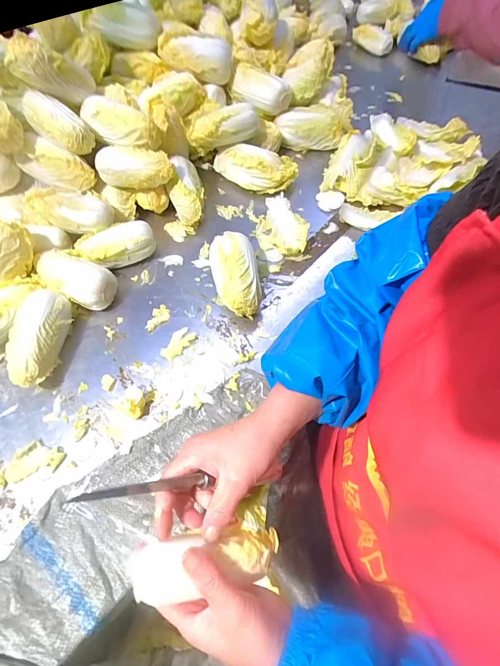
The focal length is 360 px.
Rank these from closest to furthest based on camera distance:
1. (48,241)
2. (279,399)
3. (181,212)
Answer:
(279,399) < (48,241) < (181,212)

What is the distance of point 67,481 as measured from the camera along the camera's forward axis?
1.578 ft

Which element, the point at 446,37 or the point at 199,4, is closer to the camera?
the point at 199,4

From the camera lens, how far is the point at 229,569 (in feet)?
0.978

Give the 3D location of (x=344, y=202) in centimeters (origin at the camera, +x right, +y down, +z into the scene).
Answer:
(17.8, -24.5, 67.2)

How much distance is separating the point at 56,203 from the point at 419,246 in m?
0.560

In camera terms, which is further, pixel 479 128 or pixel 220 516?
pixel 479 128

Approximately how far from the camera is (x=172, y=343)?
0.570 metres

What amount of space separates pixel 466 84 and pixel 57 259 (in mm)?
870

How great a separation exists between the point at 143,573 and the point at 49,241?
52.9 centimetres

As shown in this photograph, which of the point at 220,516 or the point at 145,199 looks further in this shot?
the point at 145,199

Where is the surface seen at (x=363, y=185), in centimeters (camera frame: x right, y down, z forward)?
(20.8, -26.9, 65.3)

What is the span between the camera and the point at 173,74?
0.667m

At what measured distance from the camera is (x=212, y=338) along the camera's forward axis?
0.577m

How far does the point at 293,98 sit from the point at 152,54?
0.275 meters

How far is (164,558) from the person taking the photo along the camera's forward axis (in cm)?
30.0

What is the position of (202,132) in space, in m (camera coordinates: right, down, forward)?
(-0.085, -0.355, 0.633)

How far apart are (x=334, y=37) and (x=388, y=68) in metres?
0.142

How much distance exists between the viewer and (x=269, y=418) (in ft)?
1.068

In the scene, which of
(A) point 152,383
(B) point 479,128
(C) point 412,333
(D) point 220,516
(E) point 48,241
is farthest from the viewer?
(B) point 479,128

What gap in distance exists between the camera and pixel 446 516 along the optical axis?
197 mm

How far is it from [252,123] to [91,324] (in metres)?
0.452

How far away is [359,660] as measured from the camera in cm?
24.4
